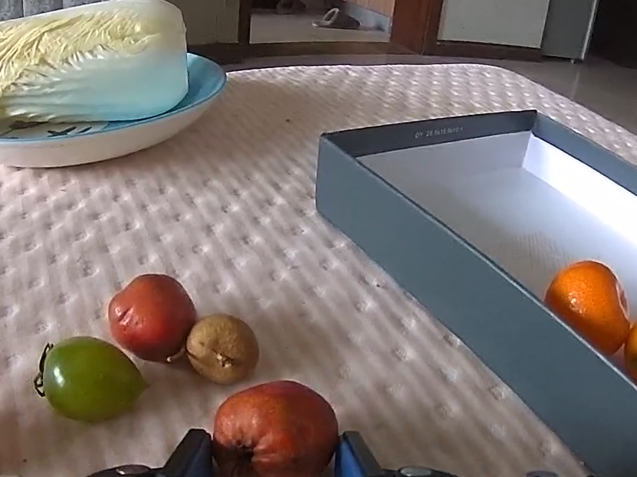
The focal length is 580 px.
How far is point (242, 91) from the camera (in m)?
0.430
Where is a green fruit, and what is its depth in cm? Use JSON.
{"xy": [89, 377], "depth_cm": 16.8}
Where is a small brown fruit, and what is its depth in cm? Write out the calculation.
Location: (221, 349)
Opposite edges: (189, 332), (257, 366)
Apparent size = sqrt((257 - 189)^2 + (366 - 332)^2) = 76 px
True size: about 2.5 cm
Depth = focal length * true size / apparent size = 580 * 2.5 / 76 = 19.1 cm
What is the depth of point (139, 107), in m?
0.340
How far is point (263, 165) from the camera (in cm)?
33.0
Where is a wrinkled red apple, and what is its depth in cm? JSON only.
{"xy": [275, 437], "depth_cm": 13.5}
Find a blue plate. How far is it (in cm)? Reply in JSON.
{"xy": [93, 135], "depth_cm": 28.2}
